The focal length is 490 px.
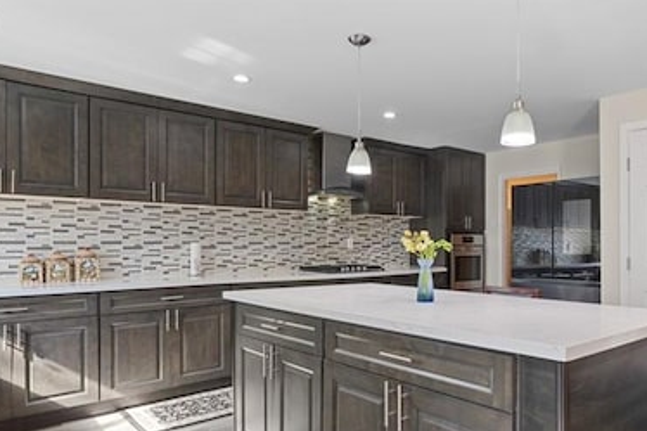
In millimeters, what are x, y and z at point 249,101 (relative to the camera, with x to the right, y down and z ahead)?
(-552, -899, 4207)

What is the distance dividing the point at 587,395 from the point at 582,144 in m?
4.29

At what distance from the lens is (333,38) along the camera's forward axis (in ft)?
9.62

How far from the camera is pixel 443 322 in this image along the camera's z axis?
5.22 ft

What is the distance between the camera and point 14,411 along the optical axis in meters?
3.28

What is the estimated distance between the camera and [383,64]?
3.28m

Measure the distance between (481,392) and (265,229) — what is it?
3.76 metres

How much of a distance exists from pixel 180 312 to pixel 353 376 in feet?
7.69

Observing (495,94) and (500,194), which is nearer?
(495,94)

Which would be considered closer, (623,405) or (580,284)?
(623,405)

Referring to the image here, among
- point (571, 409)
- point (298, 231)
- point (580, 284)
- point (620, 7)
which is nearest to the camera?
point (571, 409)

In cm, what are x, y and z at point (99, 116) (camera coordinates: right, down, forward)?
(-156, -68, 394)

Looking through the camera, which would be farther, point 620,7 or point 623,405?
point 620,7

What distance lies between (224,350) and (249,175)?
1.52 metres

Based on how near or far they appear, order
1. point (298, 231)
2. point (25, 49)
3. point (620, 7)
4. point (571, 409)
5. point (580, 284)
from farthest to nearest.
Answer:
point (298, 231)
point (580, 284)
point (25, 49)
point (620, 7)
point (571, 409)

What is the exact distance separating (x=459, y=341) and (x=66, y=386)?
299 cm

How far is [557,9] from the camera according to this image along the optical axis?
238 centimetres

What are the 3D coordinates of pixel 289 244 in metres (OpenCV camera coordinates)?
(-0.31, 0.31, 5.12)

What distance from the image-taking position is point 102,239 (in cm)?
419

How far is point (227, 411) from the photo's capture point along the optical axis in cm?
353

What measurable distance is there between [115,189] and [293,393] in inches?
94.7

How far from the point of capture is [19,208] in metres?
3.93

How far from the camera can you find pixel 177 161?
420 centimetres
